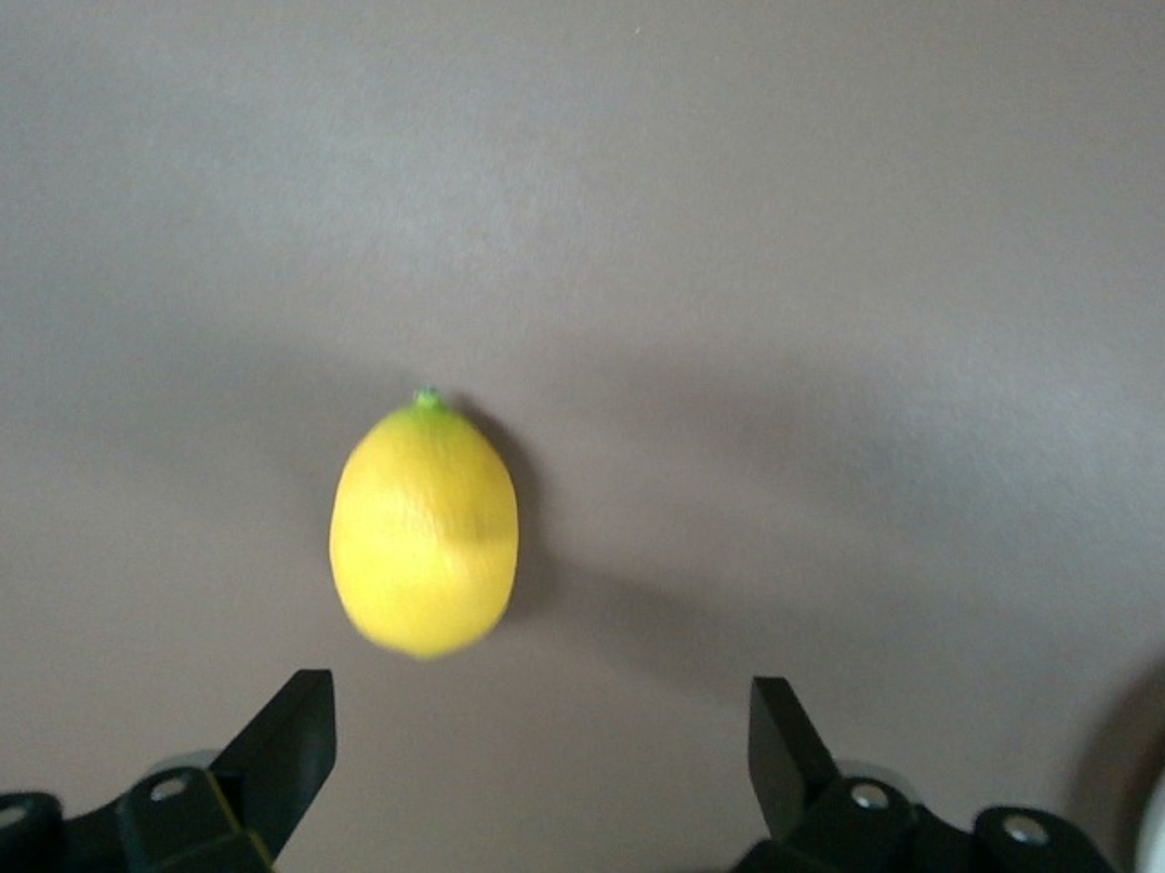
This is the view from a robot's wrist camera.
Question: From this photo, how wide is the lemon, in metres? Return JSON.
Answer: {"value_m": 0.058}

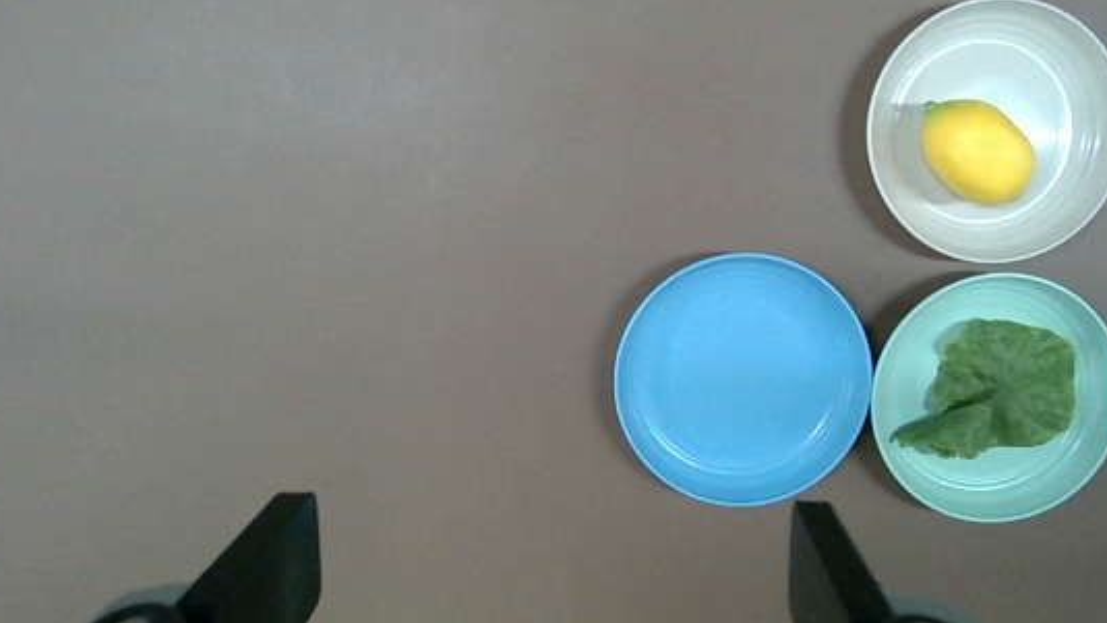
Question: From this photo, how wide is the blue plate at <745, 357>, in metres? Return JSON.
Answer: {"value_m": 0.196}

